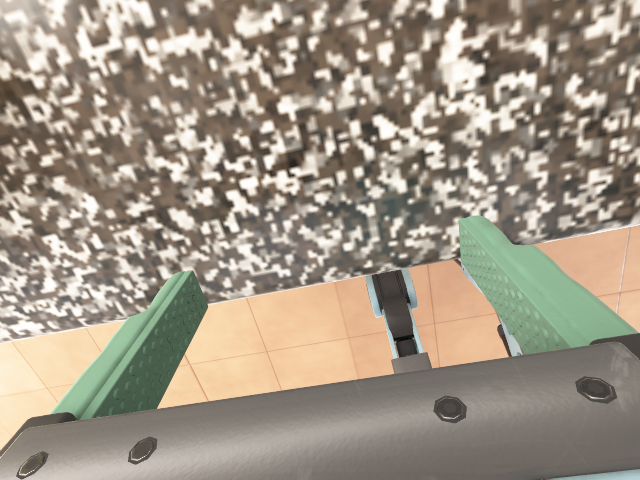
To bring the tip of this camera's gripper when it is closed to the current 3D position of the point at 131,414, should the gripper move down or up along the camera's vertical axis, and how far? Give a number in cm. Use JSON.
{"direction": "down", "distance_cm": 2.2}

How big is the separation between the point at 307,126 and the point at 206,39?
5.3cm

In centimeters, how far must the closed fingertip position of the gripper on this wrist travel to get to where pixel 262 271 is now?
5.4

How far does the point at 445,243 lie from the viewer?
185 mm

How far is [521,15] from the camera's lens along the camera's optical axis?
142 mm

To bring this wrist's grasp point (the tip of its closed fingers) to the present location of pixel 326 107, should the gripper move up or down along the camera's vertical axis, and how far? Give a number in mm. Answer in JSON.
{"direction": "up", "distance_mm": 69}

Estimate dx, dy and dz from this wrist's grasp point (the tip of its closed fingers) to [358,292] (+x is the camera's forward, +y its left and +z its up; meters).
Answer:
(1.117, -0.134, -0.174)

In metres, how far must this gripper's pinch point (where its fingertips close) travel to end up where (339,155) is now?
0.052

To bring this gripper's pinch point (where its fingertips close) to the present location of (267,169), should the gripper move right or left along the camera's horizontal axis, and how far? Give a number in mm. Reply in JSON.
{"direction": "left", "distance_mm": 27}

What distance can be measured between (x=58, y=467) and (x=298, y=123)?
139mm

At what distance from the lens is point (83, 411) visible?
90 millimetres

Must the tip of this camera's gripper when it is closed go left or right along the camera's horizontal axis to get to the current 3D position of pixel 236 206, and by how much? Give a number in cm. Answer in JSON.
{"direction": "left", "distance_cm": 4.4}

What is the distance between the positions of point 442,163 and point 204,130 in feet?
0.361

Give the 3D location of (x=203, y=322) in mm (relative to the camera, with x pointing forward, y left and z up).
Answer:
(1339, 433, -307)

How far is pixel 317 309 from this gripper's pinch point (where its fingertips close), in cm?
117.7

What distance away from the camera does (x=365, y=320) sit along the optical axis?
132.2 centimetres

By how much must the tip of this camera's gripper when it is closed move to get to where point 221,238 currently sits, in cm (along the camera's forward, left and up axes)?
(3.4, 5.3, 1.2)

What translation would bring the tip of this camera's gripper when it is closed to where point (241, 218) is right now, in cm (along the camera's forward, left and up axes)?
(2.9, 4.2, 2.2)

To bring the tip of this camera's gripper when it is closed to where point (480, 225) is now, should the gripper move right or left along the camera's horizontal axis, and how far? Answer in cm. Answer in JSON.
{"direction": "right", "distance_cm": 5.6}

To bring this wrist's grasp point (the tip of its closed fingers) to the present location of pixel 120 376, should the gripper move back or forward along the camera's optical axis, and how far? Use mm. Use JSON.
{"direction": "back", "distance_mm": 52}
